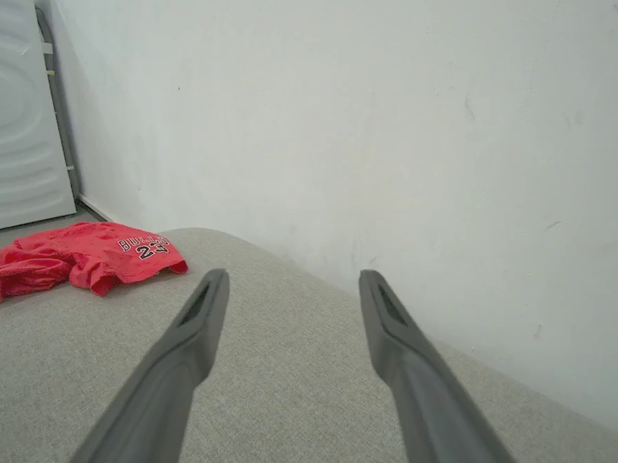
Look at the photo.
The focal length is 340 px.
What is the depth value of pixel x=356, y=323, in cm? 38.3 centimetres
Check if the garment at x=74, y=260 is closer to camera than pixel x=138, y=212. Yes
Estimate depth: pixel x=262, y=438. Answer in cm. 23.0 centimetres
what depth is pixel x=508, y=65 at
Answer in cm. 35.1 centimetres
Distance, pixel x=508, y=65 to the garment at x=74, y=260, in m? 0.521 metres
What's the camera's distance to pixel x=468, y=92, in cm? 38.4 centimetres
